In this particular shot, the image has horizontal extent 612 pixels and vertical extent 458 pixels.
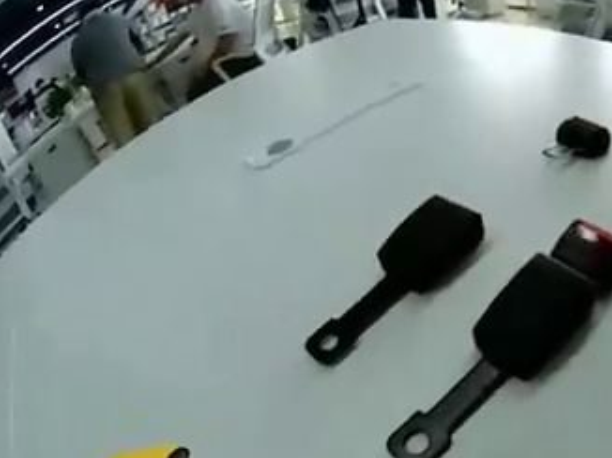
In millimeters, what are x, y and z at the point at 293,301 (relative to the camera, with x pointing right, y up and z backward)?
(-11, -58, -319)

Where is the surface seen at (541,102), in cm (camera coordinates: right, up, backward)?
(29.1, 17.2, -42.8)

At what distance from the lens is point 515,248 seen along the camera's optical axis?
0.271 metres

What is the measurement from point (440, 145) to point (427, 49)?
0.416 meters

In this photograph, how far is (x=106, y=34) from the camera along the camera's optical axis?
2206 mm

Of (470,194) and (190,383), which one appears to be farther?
(470,194)

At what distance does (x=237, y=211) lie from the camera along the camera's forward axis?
46.3cm

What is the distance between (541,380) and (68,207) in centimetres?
95.2

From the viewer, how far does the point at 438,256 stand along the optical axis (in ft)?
0.886

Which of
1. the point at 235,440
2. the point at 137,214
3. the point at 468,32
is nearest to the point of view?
the point at 235,440

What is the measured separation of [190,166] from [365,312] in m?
0.469

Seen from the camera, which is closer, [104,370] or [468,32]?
[104,370]

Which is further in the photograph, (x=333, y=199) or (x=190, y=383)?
(x=333, y=199)

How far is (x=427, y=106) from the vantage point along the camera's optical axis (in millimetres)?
505

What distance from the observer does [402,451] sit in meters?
0.190

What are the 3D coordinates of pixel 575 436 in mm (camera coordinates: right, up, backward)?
(139, -112, -156)

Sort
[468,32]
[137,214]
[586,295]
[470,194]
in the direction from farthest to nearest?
[468,32] → [137,214] → [470,194] → [586,295]

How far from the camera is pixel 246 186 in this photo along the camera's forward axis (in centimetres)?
50.3

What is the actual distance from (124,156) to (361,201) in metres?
0.736

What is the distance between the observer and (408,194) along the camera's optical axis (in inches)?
14.52

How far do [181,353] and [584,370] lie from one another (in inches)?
12.21

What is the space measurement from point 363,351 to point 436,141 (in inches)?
10.66

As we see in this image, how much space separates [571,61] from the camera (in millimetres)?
507
